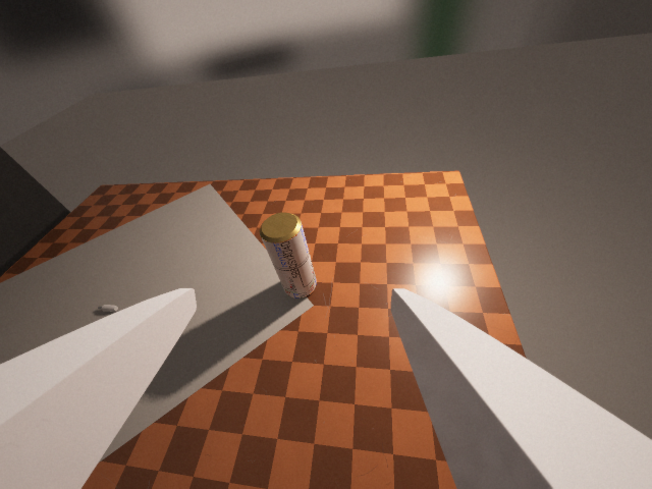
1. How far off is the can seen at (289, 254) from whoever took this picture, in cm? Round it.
34 cm
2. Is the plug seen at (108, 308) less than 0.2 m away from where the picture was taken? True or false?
false
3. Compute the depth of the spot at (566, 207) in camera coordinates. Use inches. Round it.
65 in
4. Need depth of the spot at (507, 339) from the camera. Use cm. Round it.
34 cm
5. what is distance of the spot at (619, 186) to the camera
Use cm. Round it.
171 cm
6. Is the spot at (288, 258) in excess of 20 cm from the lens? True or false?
true
